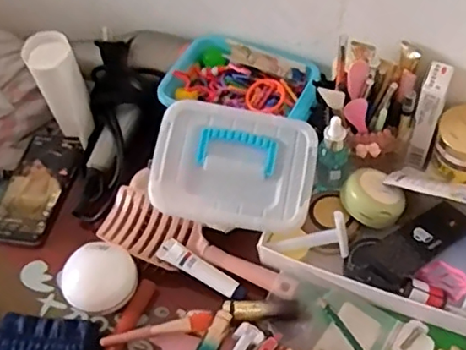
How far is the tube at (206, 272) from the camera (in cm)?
62.1
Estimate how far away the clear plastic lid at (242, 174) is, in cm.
62.0
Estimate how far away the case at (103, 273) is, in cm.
60.6
